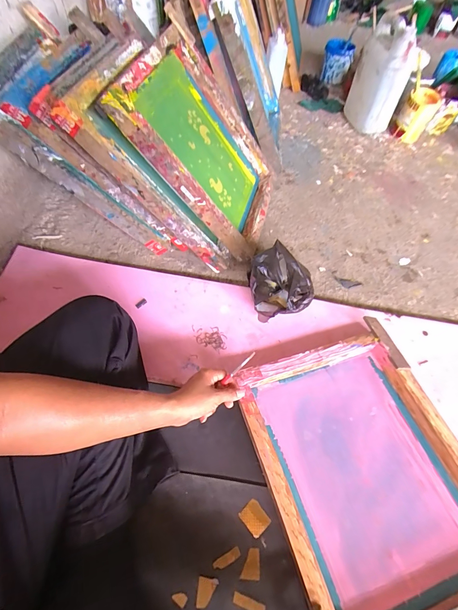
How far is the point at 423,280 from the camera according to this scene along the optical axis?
83.6 cm

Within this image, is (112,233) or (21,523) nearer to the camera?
(21,523)

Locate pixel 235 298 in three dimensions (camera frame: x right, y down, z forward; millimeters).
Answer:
(15, -14, 749)

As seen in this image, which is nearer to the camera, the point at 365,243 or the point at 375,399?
the point at 375,399

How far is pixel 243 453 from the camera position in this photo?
591mm

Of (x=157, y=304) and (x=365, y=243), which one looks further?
(x=365, y=243)

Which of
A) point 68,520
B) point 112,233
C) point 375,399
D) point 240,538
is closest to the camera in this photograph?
point 68,520

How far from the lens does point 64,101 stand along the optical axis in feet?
1.740

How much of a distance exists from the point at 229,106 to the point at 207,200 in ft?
1.060

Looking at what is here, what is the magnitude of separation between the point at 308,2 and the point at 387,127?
0.933 meters

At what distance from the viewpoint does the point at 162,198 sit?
26.04 inches

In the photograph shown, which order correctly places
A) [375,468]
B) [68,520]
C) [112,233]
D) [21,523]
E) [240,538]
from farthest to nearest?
[112,233] → [375,468] → [240,538] → [68,520] → [21,523]

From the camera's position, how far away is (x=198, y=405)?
51.6cm

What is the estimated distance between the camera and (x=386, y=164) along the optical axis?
1075 mm

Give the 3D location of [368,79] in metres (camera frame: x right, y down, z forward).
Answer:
(0.464, -0.754, 1.055)

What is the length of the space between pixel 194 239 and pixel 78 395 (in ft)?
1.394

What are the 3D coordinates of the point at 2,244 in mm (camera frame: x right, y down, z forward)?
(-534, -144, 748)

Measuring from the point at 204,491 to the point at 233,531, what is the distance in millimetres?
76

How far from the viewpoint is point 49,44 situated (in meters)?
0.693

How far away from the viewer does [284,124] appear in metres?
1.151

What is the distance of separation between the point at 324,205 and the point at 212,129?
39.2 centimetres

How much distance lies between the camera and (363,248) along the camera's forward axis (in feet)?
2.887

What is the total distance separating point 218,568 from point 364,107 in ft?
4.407
